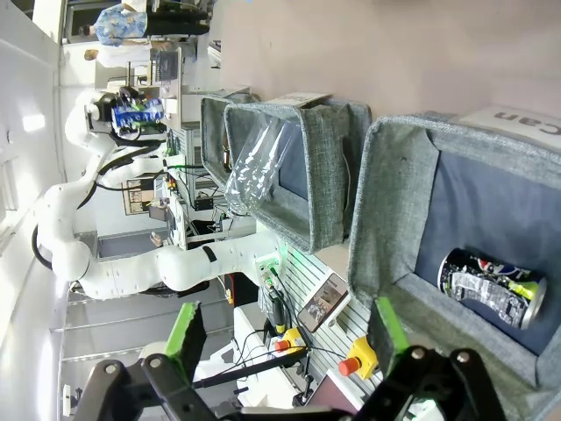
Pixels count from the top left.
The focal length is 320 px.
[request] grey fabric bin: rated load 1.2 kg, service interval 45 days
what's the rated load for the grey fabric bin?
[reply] The rated load is 1.2 kg.
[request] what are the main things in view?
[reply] fabric bins, a drink can, clear plastic, white robot arm, gripper fingers, people
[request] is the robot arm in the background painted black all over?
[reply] No, it's mostly white.
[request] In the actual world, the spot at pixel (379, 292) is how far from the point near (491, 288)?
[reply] 6.3 inches
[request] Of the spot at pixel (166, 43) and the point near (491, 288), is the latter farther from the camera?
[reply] no
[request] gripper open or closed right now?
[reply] It's open, with a gap between the two fingers.
